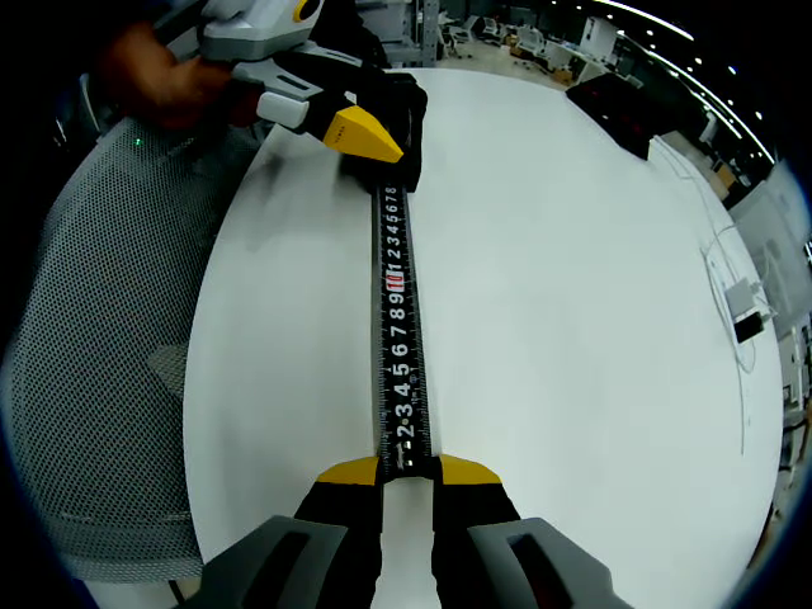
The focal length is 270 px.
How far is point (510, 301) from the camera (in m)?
0.158
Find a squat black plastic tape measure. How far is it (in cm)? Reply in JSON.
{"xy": [404, 443], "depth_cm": 10.8}
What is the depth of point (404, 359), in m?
0.123
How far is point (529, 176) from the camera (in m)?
0.202
